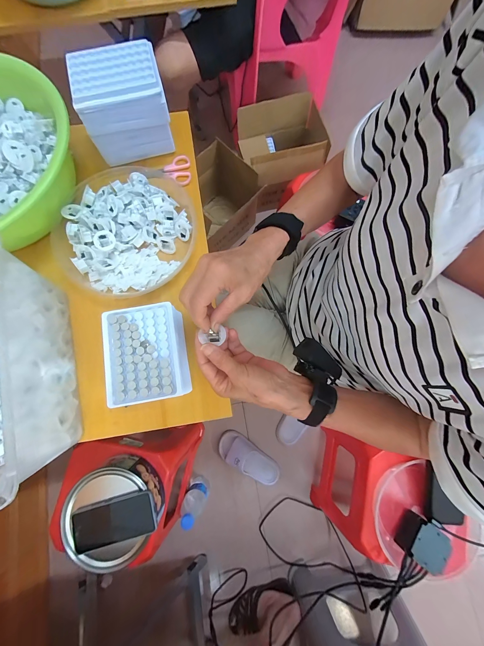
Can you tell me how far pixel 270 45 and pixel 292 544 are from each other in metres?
1.550

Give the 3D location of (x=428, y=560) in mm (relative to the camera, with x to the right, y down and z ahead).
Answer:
(366, 467, 473)

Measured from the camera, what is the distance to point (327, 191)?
0.312 m

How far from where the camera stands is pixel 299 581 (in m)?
0.653

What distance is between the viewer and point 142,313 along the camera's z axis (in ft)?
1.121

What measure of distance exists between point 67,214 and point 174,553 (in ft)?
3.222

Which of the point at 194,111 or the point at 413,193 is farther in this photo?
the point at 194,111

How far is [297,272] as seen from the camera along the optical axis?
0.451 m

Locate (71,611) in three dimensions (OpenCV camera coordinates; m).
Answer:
(-0.513, 0.866, 0.723)

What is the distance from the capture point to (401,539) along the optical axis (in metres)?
0.513

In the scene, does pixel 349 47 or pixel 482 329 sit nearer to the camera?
pixel 482 329

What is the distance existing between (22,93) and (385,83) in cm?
157.2

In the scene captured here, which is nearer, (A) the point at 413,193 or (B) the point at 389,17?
(A) the point at 413,193

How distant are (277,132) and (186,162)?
0.625m

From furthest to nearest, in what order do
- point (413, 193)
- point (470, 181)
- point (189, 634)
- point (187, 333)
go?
point (189, 634) → point (187, 333) → point (413, 193) → point (470, 181)

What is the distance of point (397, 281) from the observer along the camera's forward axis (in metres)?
0.218

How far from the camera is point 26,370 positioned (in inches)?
12.59

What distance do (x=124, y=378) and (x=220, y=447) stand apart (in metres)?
0.613

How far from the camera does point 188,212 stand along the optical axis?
0.431m

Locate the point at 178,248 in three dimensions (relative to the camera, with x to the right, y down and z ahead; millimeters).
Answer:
(-112, -132, 427)

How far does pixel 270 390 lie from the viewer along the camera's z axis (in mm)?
264

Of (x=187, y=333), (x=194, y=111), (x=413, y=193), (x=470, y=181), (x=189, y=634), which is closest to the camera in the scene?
(x=470, y=181)

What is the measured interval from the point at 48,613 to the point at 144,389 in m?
0.954
